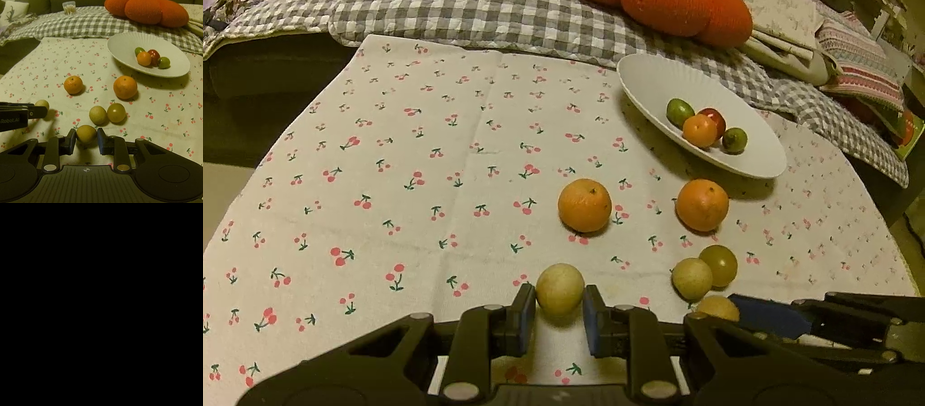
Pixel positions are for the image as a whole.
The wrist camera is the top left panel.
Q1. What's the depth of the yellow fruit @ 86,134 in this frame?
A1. It's roughly 12.8 centimetres from the lens.

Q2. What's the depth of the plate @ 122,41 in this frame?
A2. It's roughly 29.5 centimetres from the lens.

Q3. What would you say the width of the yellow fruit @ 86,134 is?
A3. I'd estimate 2.2 centimetres.

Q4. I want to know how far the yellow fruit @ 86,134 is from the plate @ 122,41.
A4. ~27.3 centimetres

